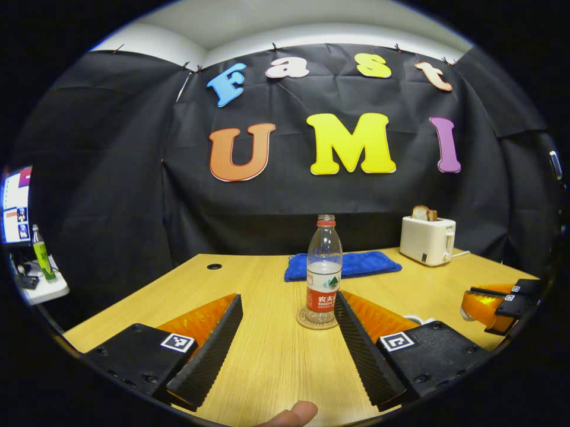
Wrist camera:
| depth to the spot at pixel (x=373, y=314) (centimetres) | 9.8 |
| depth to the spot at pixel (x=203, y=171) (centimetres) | 72.4 |
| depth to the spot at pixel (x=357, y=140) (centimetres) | 63.6 |
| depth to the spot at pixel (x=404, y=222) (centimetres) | 59.8 |
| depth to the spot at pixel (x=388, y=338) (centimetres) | 6.2 |
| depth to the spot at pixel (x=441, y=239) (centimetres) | 41.7 |
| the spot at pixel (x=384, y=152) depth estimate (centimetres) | 62.4 |
